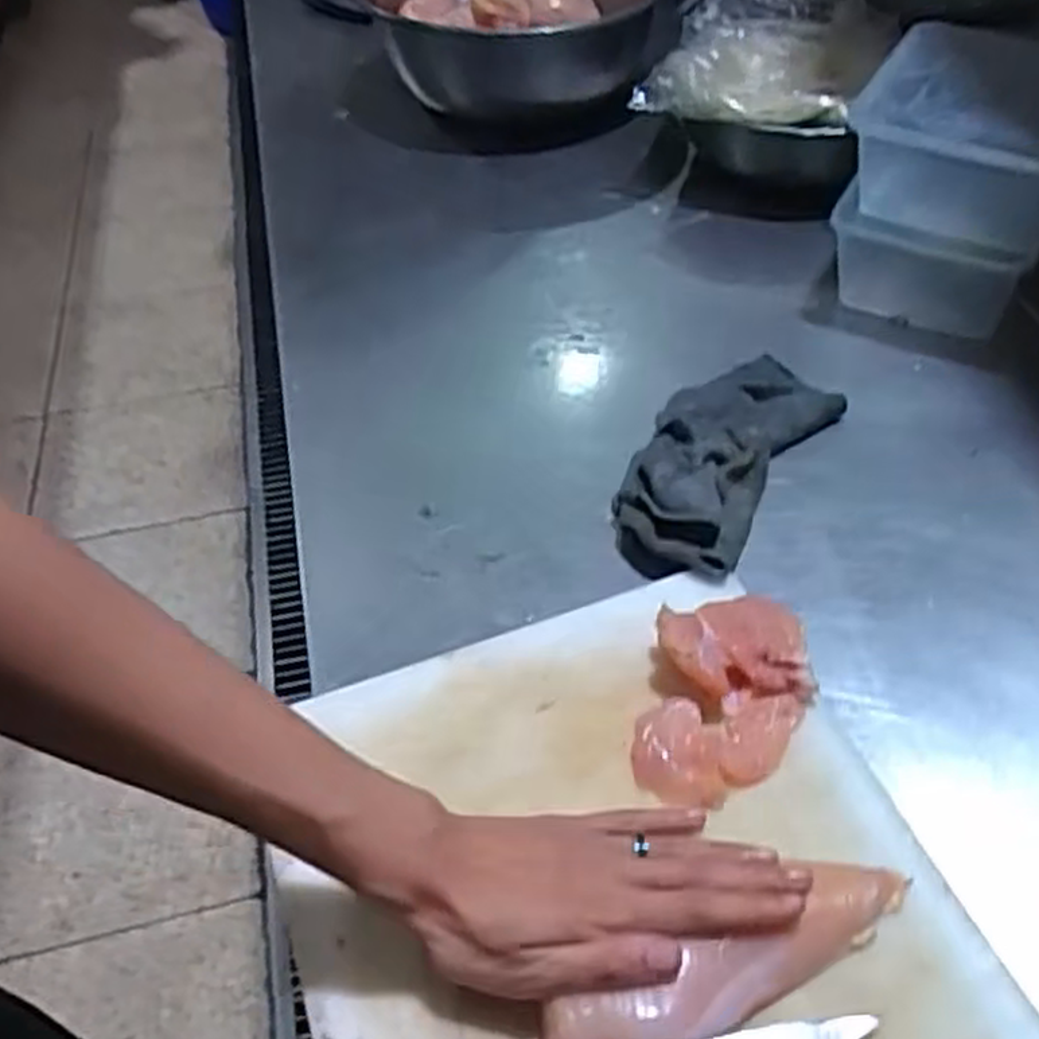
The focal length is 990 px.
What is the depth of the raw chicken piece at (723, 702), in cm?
53.9
